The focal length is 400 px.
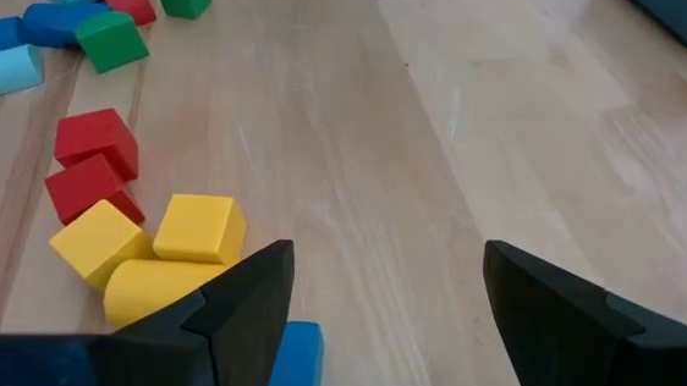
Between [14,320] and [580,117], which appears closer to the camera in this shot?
[14,320]

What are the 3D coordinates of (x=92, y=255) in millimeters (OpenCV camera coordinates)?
(-108, 27, 174)

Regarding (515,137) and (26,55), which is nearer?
(515,137)

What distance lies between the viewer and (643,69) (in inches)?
10.90

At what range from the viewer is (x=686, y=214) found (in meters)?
0.209

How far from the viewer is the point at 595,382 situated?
6.5 cm

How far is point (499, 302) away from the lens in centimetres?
9.6

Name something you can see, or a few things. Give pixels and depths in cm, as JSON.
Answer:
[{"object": "yellow blocks", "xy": [201, 226], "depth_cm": 18.0}]

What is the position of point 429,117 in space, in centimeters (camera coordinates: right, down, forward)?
(5.6, -4.8, 25.4)

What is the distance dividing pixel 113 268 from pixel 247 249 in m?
0.060

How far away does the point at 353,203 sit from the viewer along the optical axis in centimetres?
21.9

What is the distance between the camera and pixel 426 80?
0.275m

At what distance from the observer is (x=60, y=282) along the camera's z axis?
0.197 meters

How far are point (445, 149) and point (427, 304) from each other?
0.320ft

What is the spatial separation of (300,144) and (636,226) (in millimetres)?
191

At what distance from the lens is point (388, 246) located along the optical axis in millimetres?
204

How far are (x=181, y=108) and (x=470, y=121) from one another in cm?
18.9
